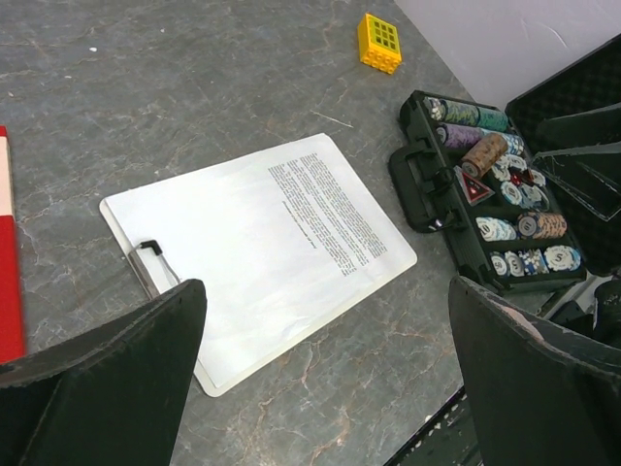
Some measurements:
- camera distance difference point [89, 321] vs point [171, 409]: 241 mm
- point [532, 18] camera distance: 713 mm
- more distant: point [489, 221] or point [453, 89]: point [453, 89]
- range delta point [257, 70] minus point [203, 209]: 142 mm
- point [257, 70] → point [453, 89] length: 411 mm
